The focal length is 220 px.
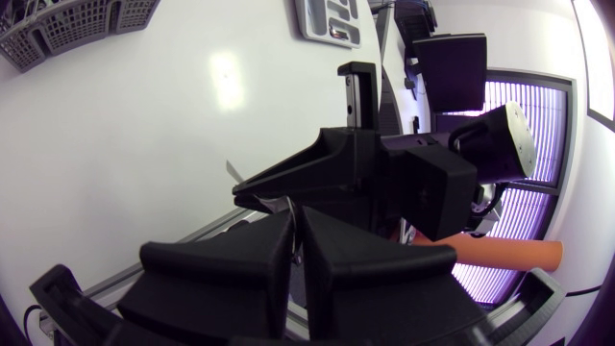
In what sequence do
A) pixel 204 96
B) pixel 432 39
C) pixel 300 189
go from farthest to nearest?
pixel 432 39
pixel 204 96
pixel 300 189

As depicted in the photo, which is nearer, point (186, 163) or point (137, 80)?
point (137, 80)

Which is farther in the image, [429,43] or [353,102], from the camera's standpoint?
[429,43]

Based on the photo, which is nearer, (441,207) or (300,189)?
(441,207)

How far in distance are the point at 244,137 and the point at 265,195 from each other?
248mm

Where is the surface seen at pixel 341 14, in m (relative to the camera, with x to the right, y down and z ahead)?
(0.128, -0.423, 0.541)

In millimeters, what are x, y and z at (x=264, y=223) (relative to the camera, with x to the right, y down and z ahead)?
(-13, 25, 78)

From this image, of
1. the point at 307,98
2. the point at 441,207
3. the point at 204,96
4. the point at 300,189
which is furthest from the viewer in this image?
the point at 307,98

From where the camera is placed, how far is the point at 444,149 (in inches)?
4.90

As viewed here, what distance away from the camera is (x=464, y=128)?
13.2 centimetres

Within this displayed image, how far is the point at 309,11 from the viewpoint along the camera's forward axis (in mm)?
460

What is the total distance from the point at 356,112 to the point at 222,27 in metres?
0.298

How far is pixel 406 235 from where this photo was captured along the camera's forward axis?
1.518 meters

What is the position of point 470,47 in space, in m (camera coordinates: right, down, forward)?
(0.932, -0.593, 0.792)

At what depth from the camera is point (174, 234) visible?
0.896ft

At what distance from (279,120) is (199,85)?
0.572 feet

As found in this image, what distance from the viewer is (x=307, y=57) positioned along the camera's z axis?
46.7 centimetres

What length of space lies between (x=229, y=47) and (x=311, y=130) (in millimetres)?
262

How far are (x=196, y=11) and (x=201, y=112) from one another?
17.1 centimetres

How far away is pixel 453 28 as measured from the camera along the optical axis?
139.0cm

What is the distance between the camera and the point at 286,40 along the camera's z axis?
41.5 cm

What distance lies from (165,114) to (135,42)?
0.117 m

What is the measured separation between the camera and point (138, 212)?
0.232 m
